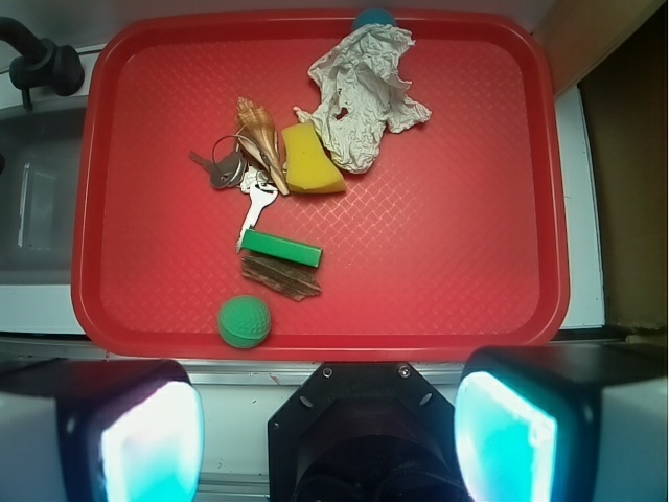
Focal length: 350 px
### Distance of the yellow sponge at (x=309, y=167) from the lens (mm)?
About 305mm

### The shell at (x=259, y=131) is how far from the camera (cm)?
About 30.5cm

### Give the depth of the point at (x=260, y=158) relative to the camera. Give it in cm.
About 30.8cm

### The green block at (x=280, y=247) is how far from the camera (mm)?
About 294mm

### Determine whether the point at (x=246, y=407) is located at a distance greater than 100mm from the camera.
Yep

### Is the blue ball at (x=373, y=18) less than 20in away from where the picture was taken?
Yep

